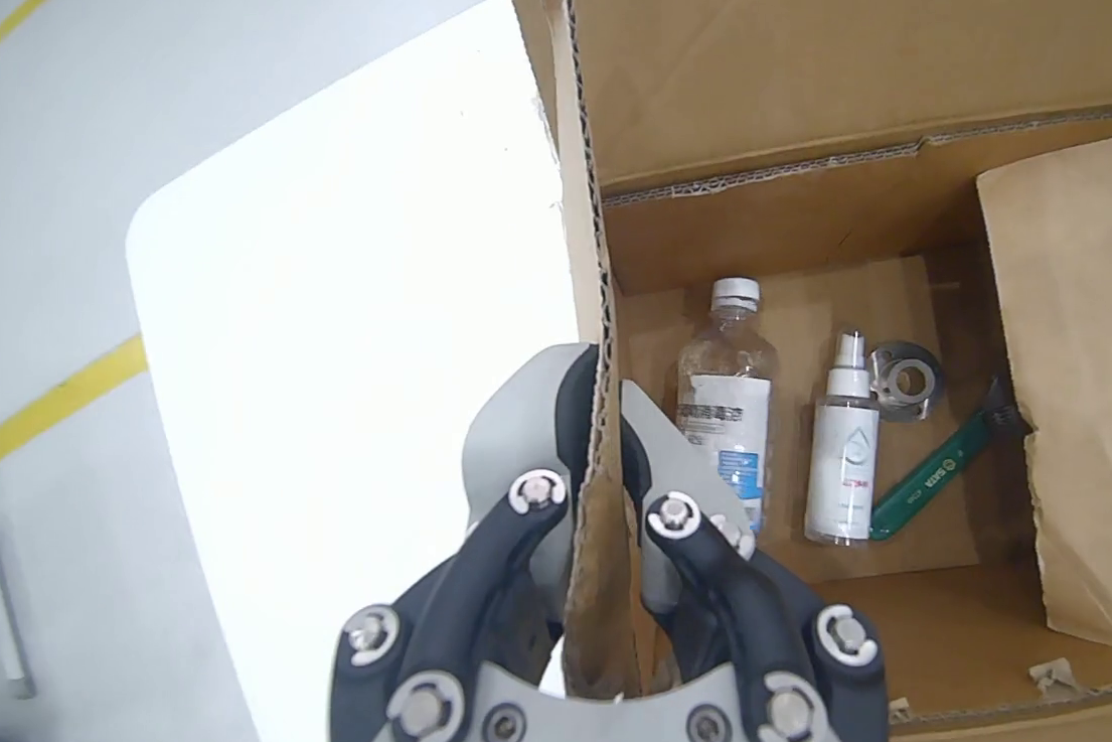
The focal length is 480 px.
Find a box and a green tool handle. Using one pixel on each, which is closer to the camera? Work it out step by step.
Box: pixel (810, 50), depth ≈ 17.0 cm
Green tool handle: pixel (908, 496), depth ≈ 30.0 cm
Depths: 17.0 < 30.0
Closer: box
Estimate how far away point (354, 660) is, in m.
0.066
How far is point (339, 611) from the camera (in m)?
0.388
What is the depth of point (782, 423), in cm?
32.9
